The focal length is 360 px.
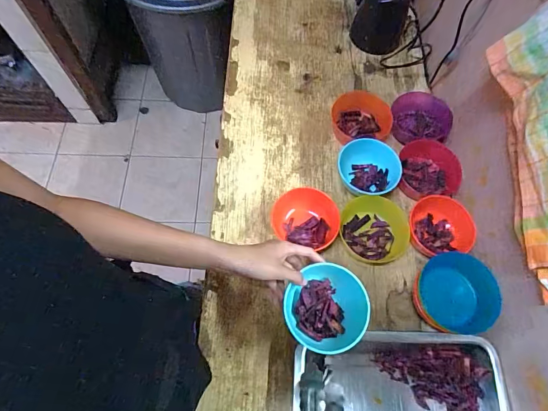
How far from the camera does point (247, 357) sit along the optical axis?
53.4 cm

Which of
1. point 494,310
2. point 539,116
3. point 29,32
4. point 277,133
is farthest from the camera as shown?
point 29,32

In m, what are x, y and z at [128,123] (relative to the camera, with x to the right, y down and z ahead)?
(-0.603, -0.344, 1.518)

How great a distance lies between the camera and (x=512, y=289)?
0.47 meters

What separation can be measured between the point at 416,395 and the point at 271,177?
1.375ft

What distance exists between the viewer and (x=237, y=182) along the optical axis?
2.141ft

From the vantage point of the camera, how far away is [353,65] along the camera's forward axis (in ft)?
2.52

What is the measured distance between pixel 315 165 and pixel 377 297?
0.26 m

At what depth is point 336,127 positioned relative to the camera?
0.70m

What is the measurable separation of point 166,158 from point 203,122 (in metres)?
0.22

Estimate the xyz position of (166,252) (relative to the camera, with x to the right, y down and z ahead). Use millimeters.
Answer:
(-125, 54, 424)

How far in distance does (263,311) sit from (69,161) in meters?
1.24

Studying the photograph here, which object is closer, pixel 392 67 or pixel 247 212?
pixel 247 212

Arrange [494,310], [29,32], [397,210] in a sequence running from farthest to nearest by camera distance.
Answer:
[29,32] > [397,210] > [494,310]

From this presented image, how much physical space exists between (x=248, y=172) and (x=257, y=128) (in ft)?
0.32

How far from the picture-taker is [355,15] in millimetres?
789

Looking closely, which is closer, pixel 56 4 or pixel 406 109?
pixel 406 109

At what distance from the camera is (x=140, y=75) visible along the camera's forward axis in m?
1.55

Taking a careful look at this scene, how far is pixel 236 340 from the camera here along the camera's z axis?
542 mm

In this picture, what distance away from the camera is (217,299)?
0.57 m

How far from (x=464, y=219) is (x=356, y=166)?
208 millimetres

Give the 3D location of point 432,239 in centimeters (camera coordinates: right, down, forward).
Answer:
(27.4, 5.8, 60.2)
